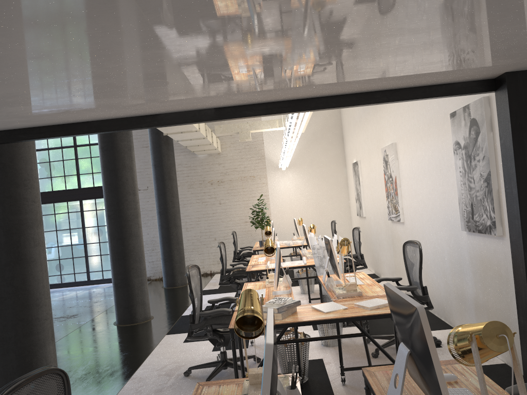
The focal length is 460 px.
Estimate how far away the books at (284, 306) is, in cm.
360.7
